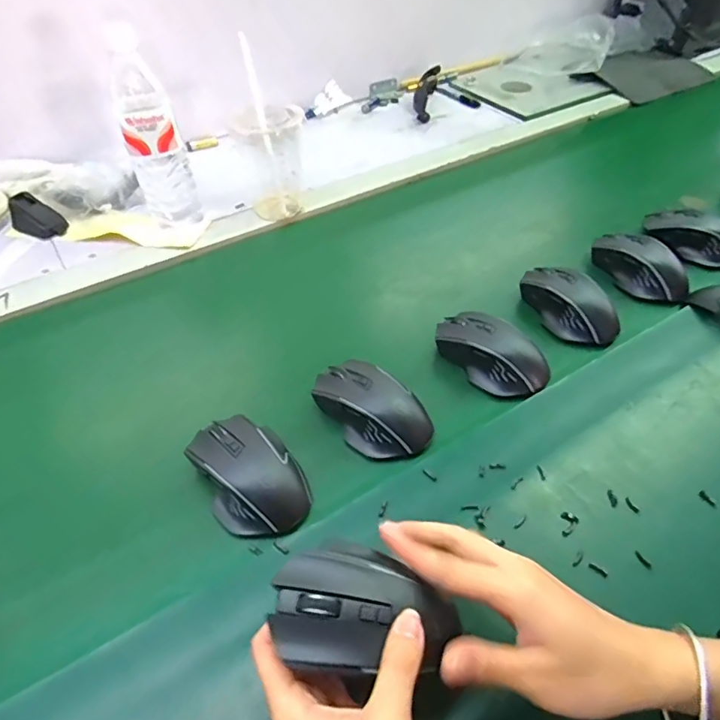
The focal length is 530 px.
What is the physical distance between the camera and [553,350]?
0.54 m

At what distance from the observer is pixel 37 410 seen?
81.9 centimetres

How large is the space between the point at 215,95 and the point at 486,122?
17.82 inches

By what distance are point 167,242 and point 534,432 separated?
0.50m

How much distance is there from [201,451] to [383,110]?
0.77m

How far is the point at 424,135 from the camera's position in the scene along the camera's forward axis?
0.93 m

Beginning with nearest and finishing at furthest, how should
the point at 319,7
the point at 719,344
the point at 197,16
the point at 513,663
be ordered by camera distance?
the point at 513,663
the point at 719,344
the point at 197,16
the point at 319,7

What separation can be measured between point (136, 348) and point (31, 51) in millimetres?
424

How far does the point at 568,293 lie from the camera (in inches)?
21.47

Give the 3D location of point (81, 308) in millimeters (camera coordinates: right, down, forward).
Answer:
(-435, -78, 841)

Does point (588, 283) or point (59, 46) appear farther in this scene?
point (59, 46)

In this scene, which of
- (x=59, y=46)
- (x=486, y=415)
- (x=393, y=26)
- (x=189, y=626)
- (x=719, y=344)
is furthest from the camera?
(x=393, y=26)

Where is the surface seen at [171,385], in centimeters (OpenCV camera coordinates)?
(-32.6, 4.6, 92.5)

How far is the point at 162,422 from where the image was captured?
0.92 m

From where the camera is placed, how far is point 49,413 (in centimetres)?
83.0

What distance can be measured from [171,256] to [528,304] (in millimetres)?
428

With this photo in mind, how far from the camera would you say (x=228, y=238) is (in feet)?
2.29

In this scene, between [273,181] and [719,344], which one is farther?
[273,181]

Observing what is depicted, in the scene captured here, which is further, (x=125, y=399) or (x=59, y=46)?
(x=125, y=399)

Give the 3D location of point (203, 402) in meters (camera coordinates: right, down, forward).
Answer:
(-0.277, 0.076, 0.945)

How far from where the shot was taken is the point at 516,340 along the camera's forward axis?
50.4 centimetres

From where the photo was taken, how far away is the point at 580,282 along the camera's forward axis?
0.55 m

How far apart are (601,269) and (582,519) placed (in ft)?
1.14
